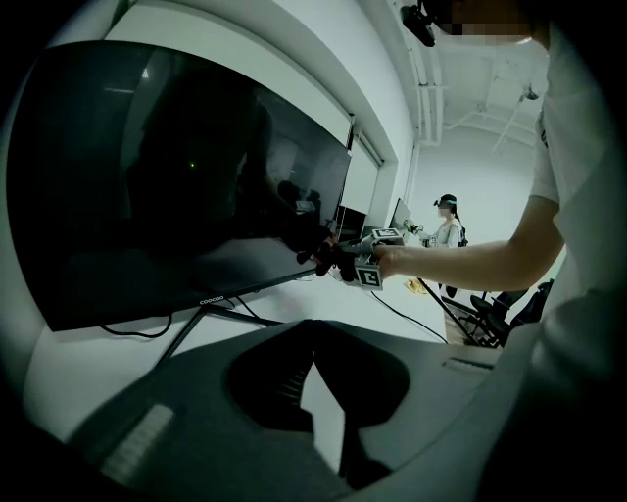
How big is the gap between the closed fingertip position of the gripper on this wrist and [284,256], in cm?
23.8

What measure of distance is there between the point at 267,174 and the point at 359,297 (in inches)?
20.42

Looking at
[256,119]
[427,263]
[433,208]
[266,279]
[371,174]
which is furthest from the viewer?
[433,208]

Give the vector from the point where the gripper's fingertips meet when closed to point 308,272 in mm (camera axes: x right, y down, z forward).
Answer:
(-23, 17, 325)

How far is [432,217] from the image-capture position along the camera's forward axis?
2142 mm

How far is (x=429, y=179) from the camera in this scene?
2.062m

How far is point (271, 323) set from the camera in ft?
1.086

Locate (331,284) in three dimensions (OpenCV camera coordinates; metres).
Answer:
(0.077, 0.153, 0.607)

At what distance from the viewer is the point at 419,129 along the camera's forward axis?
67.06 inches

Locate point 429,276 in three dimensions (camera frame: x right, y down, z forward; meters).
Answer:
(0.230, 0.057, 0.246)

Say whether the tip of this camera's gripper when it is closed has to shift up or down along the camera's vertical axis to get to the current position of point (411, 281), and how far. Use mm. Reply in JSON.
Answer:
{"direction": "down", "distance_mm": 145}

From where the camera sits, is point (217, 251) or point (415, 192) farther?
point (415, 192)

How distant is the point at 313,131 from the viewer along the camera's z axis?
250 mm

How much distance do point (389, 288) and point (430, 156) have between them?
281.8 centimetres

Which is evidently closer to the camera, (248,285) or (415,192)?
(248,285)

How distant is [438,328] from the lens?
1.333 feet

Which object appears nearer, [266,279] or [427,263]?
[427,263]

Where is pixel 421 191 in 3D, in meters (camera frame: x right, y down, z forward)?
(1.915, -1.005, 2.176)

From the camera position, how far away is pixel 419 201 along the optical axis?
2219 millimetres

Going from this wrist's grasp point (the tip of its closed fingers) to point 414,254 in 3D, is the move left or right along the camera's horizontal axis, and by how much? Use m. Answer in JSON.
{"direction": "right", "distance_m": 0.198}

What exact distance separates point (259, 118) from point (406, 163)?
242.3cm

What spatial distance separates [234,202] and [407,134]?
2.344m

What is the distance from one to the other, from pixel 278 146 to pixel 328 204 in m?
0.196

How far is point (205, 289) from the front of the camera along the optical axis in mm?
215

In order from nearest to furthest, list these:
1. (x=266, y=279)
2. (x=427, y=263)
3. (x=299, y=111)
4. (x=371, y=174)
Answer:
(x=299, y=111) < (x=427, y=263) < (x=266, y=279) < (x=371, y=174)

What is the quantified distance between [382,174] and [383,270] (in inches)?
63.00

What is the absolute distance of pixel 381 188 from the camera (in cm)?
150.7
